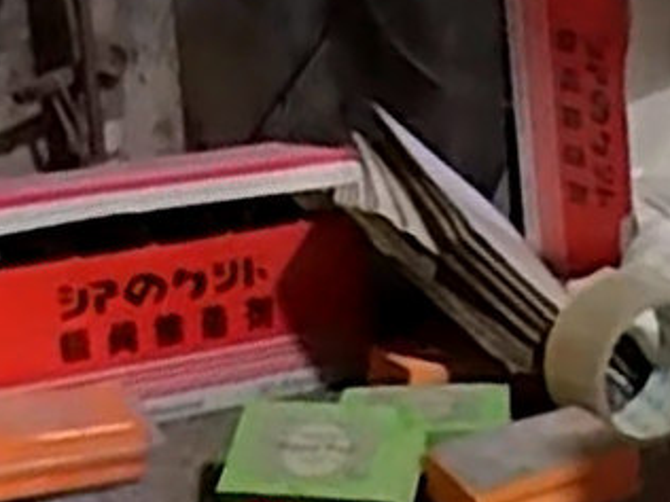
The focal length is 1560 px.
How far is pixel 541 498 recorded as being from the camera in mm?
771

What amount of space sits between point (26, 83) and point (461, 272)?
5.304 feet

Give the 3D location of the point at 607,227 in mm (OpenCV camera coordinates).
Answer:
(184, -16, 1044)

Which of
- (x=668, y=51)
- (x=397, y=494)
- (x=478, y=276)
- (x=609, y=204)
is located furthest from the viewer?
(x=668, y=51)

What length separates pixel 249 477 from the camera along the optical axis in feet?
2.625

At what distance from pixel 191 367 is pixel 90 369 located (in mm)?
60

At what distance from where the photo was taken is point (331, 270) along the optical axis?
0.950 m

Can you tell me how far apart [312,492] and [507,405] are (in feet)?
0.448

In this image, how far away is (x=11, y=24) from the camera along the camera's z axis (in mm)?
2412

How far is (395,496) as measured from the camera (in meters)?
0.780

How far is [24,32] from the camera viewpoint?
2.408m

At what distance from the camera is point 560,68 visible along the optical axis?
1.066 meters

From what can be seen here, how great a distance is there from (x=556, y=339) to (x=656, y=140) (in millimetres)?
436

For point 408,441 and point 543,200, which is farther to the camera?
point 543,200

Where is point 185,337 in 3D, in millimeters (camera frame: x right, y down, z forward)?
(-88, 51, 938)

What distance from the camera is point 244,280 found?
3.055 ft

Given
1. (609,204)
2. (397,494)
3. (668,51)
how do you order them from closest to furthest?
(397,494) < (609,204) < (668,51)

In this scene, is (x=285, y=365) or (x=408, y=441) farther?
(x=285, y=365)

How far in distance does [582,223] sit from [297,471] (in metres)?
0.373

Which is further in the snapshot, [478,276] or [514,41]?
[514,41]

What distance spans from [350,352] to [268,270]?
0.071m

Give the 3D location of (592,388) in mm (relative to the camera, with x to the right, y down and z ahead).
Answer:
(141, 76, 846)

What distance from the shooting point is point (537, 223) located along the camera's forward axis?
113.2cm
